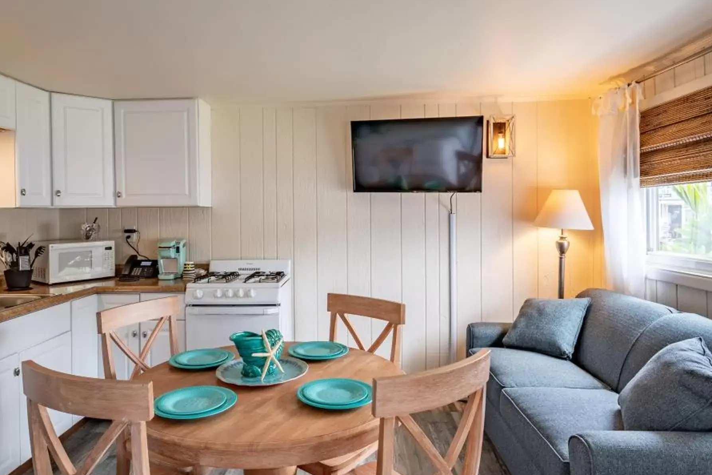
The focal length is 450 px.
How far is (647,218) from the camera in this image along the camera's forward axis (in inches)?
127

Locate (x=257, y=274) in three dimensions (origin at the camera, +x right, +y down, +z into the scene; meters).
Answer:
(-0.77, 0.27, 3.34)

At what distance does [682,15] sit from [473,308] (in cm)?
223

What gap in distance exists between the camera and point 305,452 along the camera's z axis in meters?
1.27

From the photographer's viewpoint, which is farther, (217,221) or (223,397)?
(217,221)

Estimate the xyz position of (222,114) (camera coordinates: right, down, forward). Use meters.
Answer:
(-1.10, -1.00, 3.48)

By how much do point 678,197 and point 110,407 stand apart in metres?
3.24

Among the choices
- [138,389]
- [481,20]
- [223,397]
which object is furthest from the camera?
[481,20]

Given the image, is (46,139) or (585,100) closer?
(46,139)

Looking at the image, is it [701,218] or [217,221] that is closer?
[701,218]

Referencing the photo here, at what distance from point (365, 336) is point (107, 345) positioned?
209 centimetres

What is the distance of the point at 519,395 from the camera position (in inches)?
93.3

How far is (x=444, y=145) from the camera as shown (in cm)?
336

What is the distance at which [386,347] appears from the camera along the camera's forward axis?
11.9 ft

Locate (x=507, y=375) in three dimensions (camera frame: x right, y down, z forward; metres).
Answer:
(0.82, 0.76, 2.61)

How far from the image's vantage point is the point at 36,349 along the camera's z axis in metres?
2.40

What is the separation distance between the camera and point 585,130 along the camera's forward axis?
3.55 m

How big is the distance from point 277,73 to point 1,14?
142cm

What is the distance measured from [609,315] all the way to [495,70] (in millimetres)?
1624

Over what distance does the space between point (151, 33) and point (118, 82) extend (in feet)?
3.13

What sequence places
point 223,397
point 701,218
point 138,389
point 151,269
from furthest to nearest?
point 151,269 > point 701,218 > point 223,397 > point 138,389

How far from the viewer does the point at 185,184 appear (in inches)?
127

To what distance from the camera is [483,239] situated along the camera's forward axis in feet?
11.8
